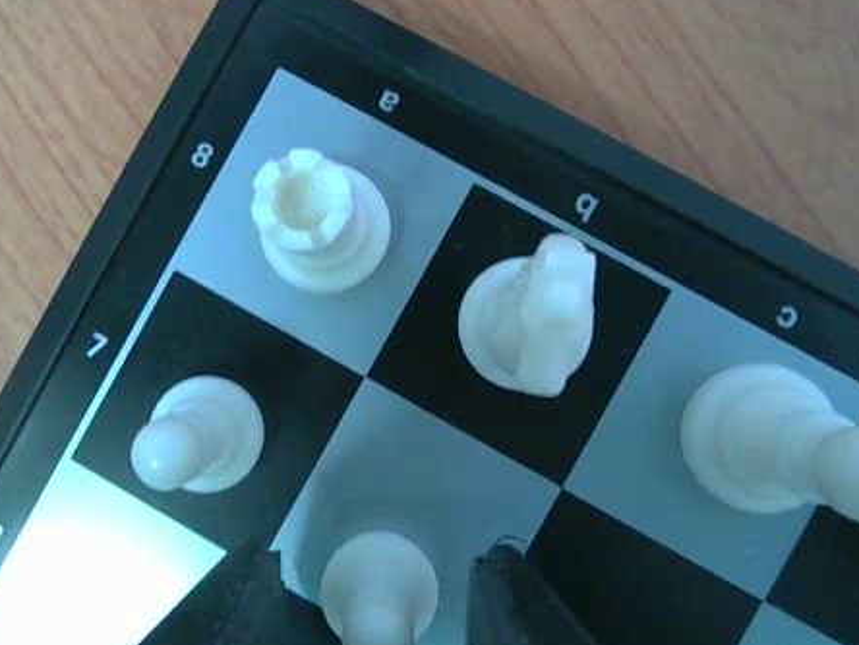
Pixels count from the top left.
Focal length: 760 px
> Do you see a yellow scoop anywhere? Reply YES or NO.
NO
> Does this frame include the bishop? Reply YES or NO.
YES
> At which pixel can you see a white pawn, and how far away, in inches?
(382,597), 4 inches
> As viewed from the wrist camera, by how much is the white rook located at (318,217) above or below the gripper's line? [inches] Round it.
up 2
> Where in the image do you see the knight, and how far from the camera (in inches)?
(534,310), 3 inches
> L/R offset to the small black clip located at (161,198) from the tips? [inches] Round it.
small black clip not found
